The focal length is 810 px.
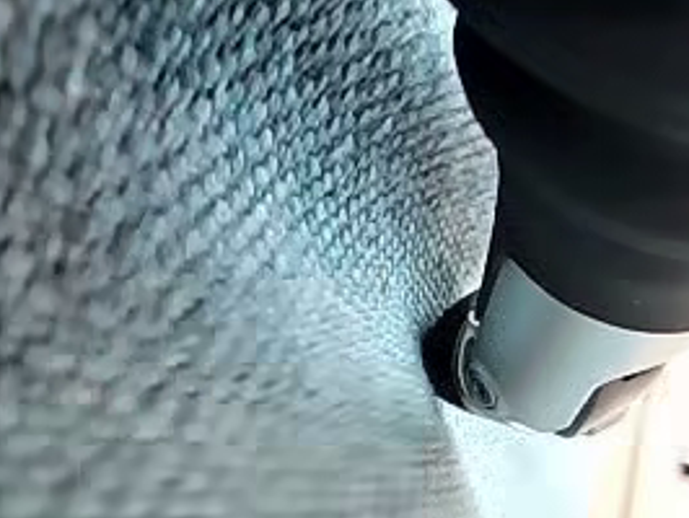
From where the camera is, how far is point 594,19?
5.9 cm

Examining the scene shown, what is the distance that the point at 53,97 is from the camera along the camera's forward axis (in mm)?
59

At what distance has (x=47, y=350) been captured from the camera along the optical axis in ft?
0.193

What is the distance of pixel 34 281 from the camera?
58 mm

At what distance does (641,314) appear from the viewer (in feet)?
0.252

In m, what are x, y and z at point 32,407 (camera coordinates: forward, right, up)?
(0.057, -0.023, -0.011)

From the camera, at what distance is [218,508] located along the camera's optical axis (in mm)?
70

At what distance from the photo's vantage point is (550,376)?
3.62 inches

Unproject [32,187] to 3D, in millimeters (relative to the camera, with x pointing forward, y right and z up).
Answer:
(58, -23, 5)

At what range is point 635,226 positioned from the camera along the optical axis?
0.222 ft

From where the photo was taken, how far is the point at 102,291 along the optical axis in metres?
0.063
